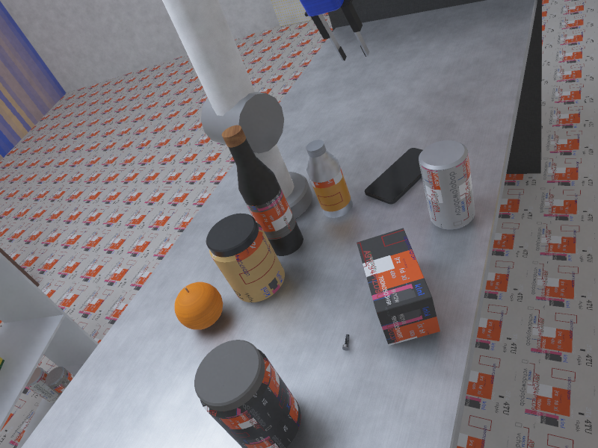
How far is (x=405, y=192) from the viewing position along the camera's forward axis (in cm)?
79.0

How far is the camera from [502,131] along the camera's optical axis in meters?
0.83

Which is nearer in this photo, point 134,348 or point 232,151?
point 232,151

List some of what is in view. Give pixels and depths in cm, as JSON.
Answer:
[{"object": "bottle", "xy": [263, 195], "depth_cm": 69.6}, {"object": "jar", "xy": [245, 257], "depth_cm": 65.6}, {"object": "box", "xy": [398, 287], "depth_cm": 56.3}]

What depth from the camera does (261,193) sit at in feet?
2.27

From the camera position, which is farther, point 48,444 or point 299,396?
point 48,444

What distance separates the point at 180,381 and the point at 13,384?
874 mm

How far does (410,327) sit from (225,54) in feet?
1.49

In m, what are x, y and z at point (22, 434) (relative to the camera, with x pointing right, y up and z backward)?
(-0.883, -0.673, -1.484)

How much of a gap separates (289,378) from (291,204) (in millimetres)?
318

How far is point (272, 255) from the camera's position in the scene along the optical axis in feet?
2.29

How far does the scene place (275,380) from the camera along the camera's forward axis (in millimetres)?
501

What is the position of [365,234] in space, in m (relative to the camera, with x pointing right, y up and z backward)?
(0.108, -0.018, -0.751)

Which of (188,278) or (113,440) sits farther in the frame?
(188,278)

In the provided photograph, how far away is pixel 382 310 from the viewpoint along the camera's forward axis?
546mm

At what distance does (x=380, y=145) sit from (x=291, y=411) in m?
0.57

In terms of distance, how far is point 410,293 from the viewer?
21.67 inches

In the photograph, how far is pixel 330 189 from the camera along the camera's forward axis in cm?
76.5
